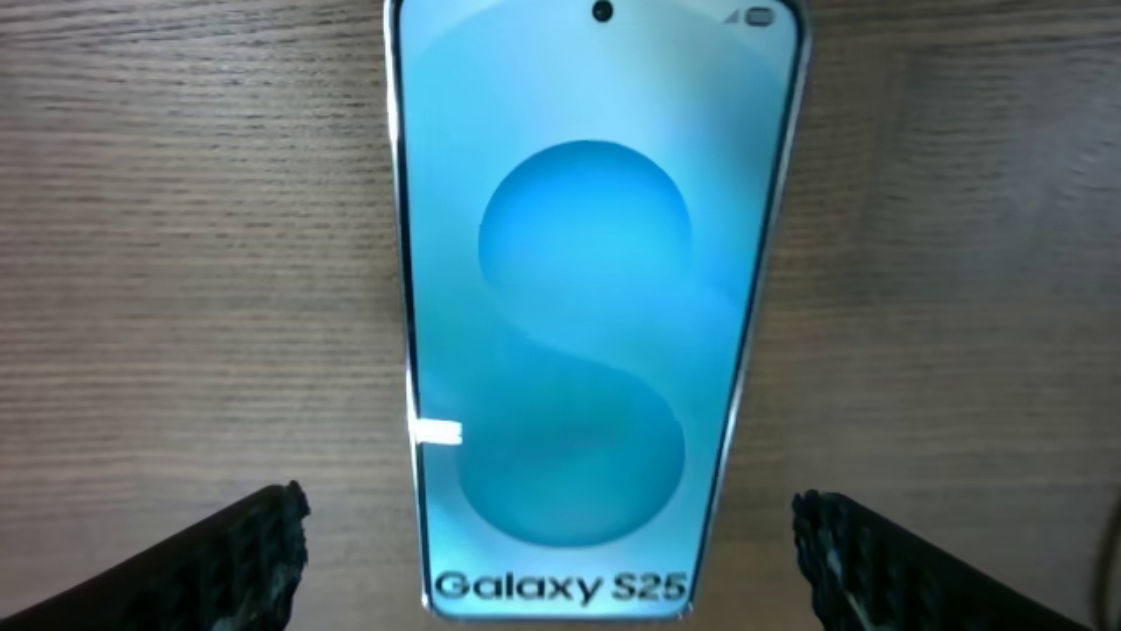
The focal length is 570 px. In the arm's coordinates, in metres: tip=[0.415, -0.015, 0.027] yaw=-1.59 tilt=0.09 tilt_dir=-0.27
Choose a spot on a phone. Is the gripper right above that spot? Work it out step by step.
Phone: pixel (547, 516)
Going straight down, the gripper lands at: (554, 425)
Error right in the picture ~ -0.002 m
Error up in the picture ~ -0.025 m
Picture right, in the arm's axes = (cos(yaw), sin(yaw)) = (cos(-1.59), sin(-1.59)) = (-0.019, -1.000)
Picture up, in the arm's axes = (-sin(yaw), cos(yaw)) = (1.000, -0.019)
Move = error right * picture right + error up * picture up = -0.002 * (-0.019, -1.000) + (-0.025) * (1.000, -0.019) = (-0.025, 0.002) m
New position = tip + move = (0.415, -0.015) + (-0.025, 0.002) = (0.390, -0.013) m
Distance to move = sqrt((-0.025)**2 + 0.002**2) = 0.025 m
Lined up (within 0.02 m)? 0.025 >= 0.02, so no
